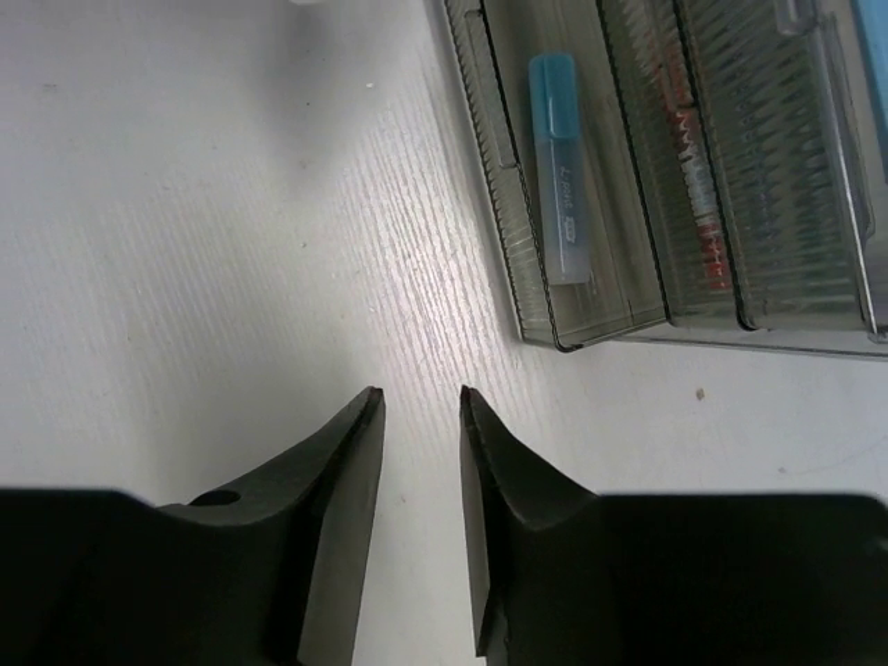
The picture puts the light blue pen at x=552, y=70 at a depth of twenty-seven centimetres.
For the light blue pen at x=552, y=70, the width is two centimetres.
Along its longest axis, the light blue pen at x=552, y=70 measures twelve centimetres.
